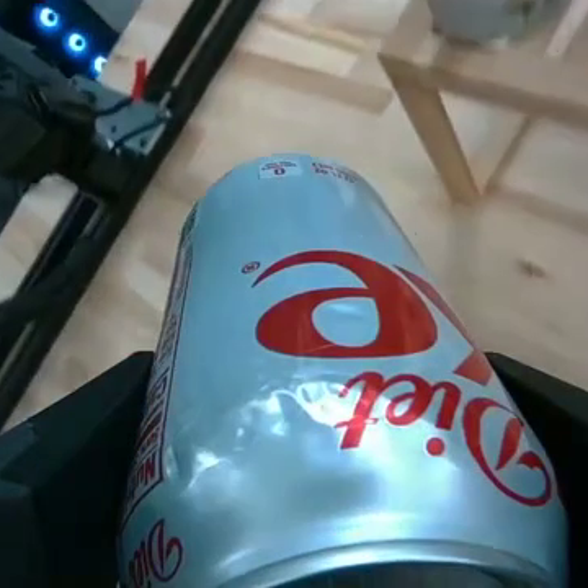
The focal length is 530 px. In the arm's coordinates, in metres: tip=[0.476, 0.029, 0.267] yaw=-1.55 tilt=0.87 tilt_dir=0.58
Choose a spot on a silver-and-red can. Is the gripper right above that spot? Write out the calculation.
Silver-and-red can: pixel (343, 467)
Spot straight below the gripper: (332, 379)
Error right in the picture ≈ 0.021 m
Error up in the picture ≈ -0.018 m
Picture right, in the arm's axes = (cos(yaw), sin(yaw)) = (cos(-1.55), sin(-1.55)) = (0.021, -1.000)
Picture up, in the arm's axes = (-sin(yaw), cos(yaw)) = (1.000, 0.021)
Move = error right × picture right + error up × picture up = 0.021 × (0.021, -1.000) + (-0.018) × (1.000, 0.021) = (-0.018, -0.021) m
Target = tip + move = (0.476, 0.029) + (-0.018, -0.021) = (0.458, 0.008) m
Distance to move = √((-0.018)² + (-0.021)²) = 0.028 m
Lined up (within 0.02 m)? 0.028 ≥ 0.02, so no
